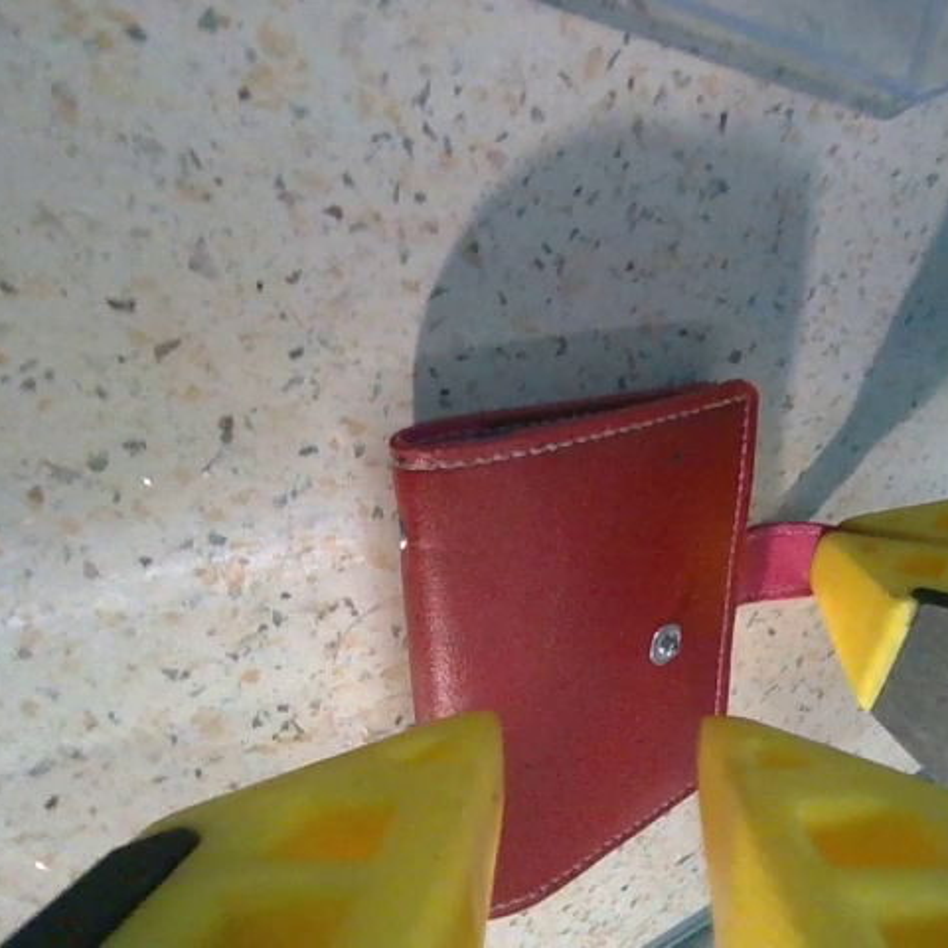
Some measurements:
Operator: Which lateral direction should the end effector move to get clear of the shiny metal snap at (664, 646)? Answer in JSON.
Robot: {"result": "left"}
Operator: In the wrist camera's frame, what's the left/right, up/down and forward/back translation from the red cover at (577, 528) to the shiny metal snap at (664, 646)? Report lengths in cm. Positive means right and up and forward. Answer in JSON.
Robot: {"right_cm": 1.8, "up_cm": -2.6, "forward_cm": 2.3}
